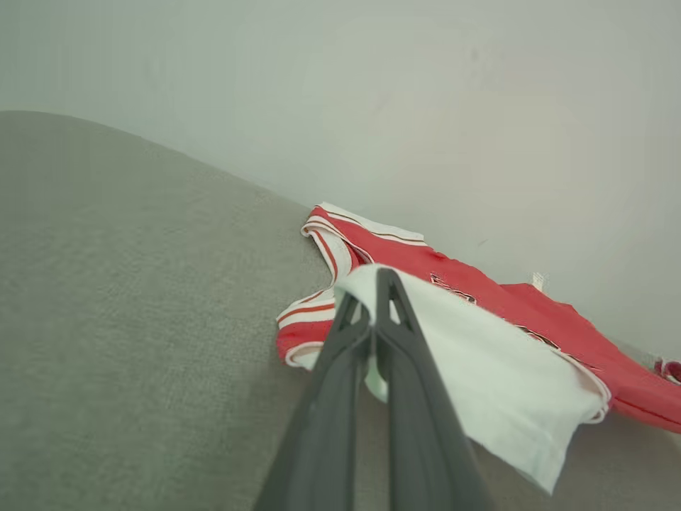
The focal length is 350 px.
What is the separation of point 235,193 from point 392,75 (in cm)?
27.7

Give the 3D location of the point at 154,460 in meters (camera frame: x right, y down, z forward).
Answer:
(-0.077, 0.085, 0.147)

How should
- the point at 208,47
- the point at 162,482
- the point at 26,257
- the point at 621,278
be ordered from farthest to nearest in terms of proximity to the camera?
1. the point at 621,278
2. the point at 208,47
3. the point at 26,257
4. the point at 162,482

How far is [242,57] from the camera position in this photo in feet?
1.496

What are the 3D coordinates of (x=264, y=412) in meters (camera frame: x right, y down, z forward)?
(-0.039, 0.079, 0.179)

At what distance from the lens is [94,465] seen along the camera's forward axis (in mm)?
138

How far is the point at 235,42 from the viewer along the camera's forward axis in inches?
17.60

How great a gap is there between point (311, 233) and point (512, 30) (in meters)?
0.395

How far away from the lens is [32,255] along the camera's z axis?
0.648 ft

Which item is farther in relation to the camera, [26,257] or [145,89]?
[145,89]

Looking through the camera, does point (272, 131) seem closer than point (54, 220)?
No

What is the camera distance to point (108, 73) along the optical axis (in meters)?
0.467

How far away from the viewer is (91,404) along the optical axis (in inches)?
6.00

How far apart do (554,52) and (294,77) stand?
362 millimetres

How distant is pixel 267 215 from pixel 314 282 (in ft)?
0.325

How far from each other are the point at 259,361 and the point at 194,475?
6.3cm

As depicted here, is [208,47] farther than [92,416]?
Yes

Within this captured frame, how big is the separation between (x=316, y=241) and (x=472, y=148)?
326mm

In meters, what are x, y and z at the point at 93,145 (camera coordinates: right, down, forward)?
(-0.222, -0.099, 0.318)

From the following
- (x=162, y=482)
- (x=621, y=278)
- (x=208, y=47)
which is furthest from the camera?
(x=621, y=278)

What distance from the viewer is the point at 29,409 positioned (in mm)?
143

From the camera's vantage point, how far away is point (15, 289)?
0.178 metres

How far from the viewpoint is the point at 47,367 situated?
157 mm
